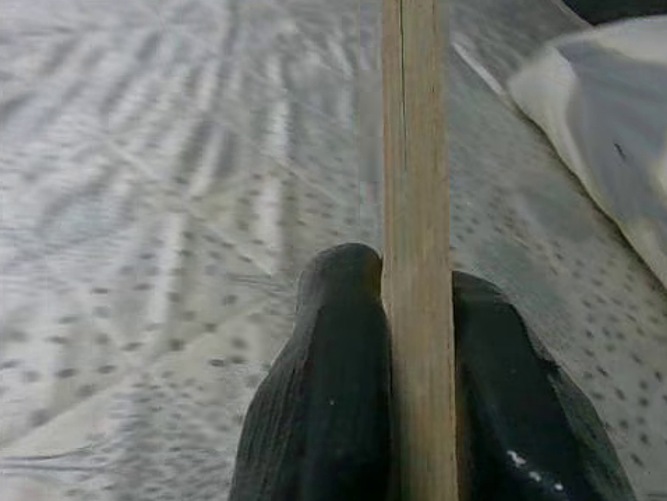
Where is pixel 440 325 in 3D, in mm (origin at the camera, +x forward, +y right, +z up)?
(68, 13, -9)

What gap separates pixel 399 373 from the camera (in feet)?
0.223

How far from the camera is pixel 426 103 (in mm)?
82

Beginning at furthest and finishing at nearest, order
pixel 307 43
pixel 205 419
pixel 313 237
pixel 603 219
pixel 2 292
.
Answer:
pixel 307 43
pixel 603 219
pixel 313 237
pixel 2 292
pixel 205 419

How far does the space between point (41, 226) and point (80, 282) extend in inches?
2.21

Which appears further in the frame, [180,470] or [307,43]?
[307,43]

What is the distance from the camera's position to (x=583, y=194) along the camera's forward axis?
537 mm

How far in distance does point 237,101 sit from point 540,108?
0.316 m

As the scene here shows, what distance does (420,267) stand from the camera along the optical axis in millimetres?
71

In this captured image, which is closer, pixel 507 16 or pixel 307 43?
pixel 307 43

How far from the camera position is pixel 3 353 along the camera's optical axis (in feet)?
0.921

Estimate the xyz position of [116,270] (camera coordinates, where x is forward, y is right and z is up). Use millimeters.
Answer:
(337, -126, -11)

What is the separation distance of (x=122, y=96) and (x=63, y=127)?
0.233 ft

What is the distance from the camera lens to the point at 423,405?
66mm

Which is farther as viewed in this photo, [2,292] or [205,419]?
[2,292]

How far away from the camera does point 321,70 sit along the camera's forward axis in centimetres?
63.2

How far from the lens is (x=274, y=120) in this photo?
20.46 inches

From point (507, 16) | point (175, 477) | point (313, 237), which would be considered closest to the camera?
point (175, 477)

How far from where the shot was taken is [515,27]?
3.093 feet

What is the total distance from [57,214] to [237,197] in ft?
0.383

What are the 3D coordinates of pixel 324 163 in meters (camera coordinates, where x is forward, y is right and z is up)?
(0.478, -0.008, 0.073)

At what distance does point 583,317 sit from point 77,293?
0.325 meters

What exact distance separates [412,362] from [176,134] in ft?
1.428
